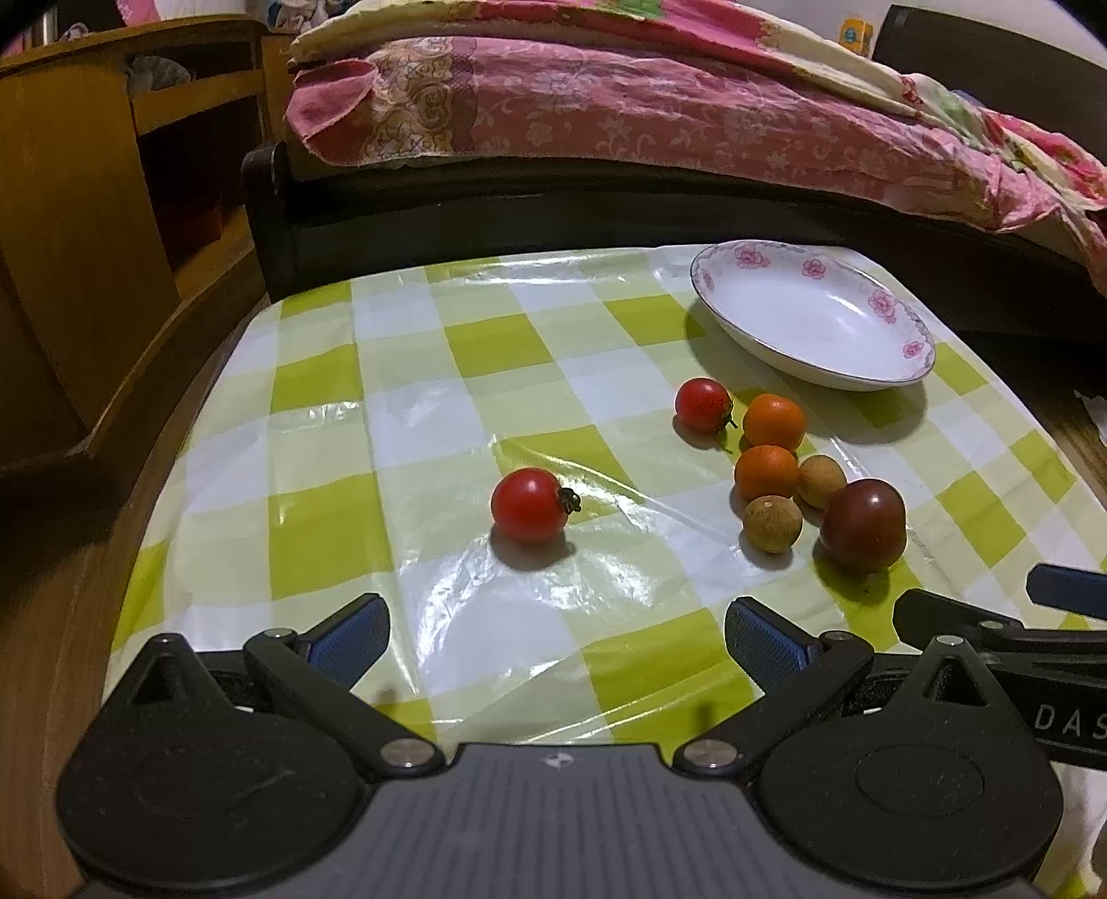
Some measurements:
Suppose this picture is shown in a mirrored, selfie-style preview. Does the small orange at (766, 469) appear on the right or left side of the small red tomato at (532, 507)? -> left
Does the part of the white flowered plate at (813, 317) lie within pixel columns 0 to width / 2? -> no
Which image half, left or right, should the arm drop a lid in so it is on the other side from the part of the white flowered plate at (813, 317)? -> left
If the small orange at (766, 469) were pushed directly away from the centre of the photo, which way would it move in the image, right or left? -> right
